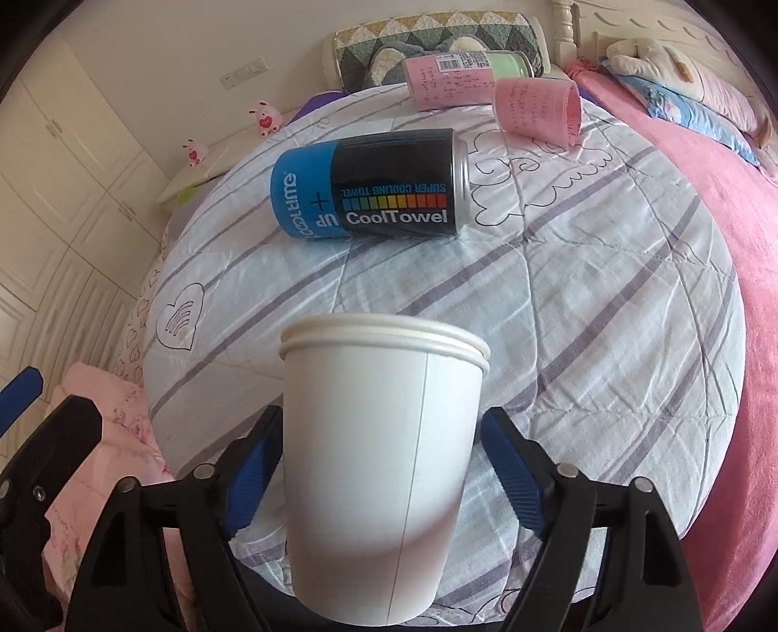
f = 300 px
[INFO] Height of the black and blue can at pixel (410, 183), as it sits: 2.3 inches.
